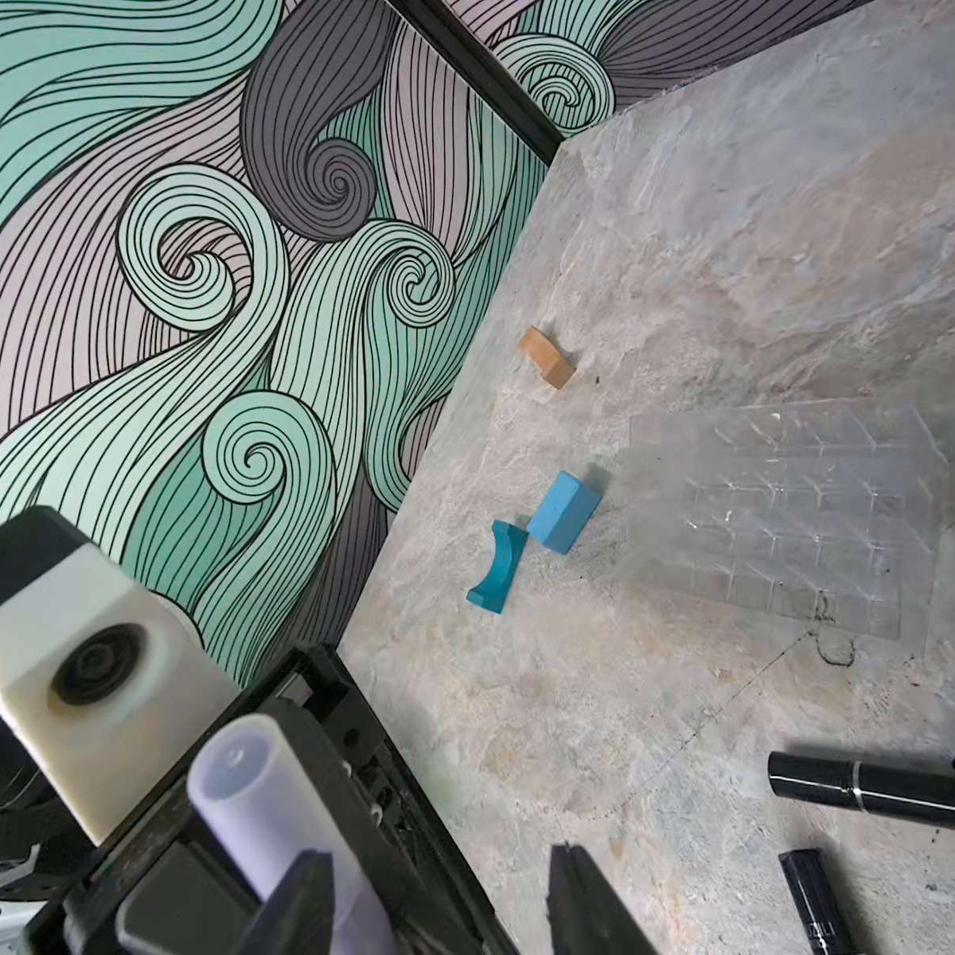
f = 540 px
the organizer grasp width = 118 millimeters.
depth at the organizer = 311 millimeters.
